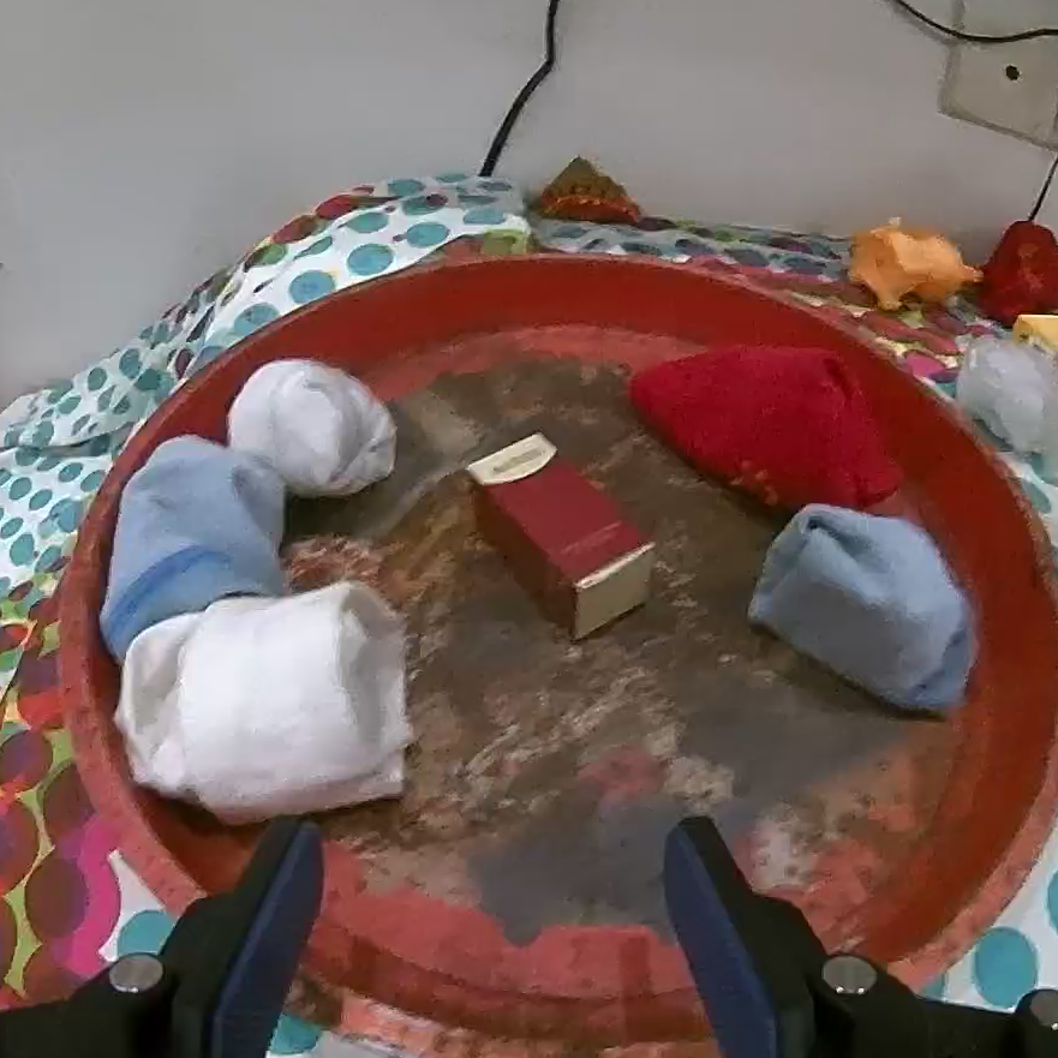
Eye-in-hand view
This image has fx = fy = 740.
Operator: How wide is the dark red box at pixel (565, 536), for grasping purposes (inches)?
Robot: 1.5 in
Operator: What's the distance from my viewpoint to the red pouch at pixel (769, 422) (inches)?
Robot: 9.0 in
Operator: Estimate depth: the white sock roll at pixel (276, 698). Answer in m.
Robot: 0.160 m
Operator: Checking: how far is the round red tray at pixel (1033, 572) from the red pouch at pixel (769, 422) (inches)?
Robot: 4.1 in
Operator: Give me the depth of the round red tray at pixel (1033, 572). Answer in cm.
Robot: 19.5 cm
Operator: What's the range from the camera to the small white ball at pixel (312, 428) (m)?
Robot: 0.223 m
